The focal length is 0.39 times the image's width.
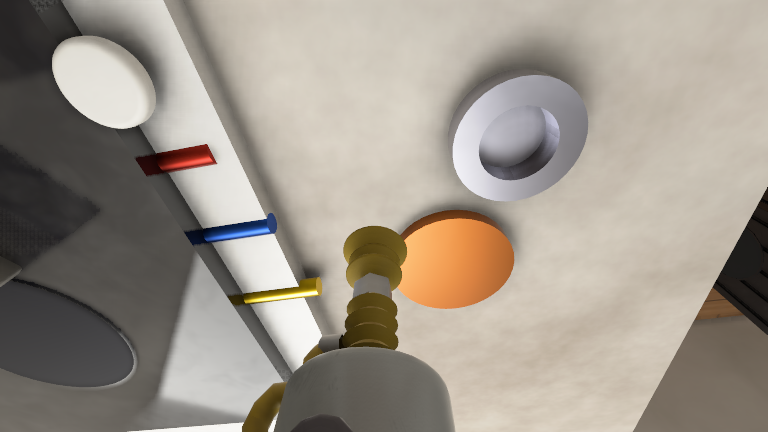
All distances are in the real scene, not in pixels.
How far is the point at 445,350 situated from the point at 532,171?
226mm

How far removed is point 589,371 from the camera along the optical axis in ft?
1.198

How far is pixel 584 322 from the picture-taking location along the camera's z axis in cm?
31.7

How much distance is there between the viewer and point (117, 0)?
15.6 centimetres

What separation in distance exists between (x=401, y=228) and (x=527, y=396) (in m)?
0.308

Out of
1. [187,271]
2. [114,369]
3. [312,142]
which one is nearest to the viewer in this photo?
[312,142]

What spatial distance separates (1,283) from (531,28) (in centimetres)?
38.5

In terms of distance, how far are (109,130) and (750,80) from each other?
374mm

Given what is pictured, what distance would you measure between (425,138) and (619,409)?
0.459 meters

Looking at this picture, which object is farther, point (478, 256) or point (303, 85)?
point (478, 256)

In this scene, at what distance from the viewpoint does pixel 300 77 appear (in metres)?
0.192

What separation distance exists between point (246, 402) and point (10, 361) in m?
0.219

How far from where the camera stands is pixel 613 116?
203 millimetres

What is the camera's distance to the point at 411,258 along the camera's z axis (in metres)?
0.256

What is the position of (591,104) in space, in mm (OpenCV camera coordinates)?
(130, -70, 199)

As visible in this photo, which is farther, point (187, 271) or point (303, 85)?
point (187, 271)

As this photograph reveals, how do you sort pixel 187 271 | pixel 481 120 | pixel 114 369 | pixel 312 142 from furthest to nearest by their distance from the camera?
pixel 114 369 → pixel 187 271 → pixel 312 142 → pixel 481 120

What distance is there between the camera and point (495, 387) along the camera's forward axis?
0.386m

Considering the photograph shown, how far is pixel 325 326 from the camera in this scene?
317 mm

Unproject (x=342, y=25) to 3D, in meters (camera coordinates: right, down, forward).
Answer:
(-0.023, -0.106, 0.177)

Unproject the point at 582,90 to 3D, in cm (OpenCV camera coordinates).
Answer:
(12.2, -7.7, 19.5)

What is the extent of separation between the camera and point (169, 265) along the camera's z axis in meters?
0.232

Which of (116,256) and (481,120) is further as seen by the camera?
(116,256)
